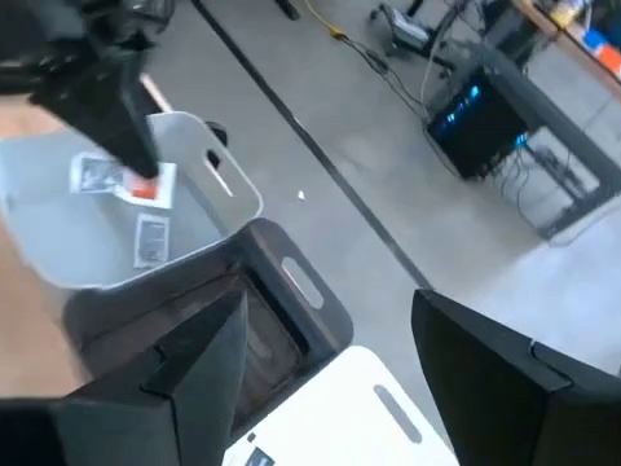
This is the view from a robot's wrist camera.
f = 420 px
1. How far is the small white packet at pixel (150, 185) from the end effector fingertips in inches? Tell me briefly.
Looks like 8.2 in.
